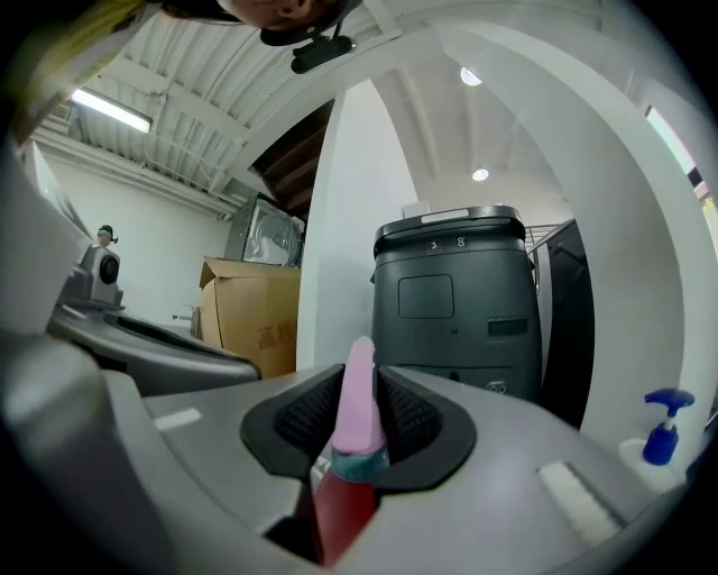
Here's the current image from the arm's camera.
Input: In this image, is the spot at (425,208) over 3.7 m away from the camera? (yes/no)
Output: No.
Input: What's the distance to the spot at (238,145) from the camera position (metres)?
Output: 1.220 m.
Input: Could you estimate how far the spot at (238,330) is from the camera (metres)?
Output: 0.510 m.
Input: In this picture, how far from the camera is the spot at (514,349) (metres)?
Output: 0.324 m.
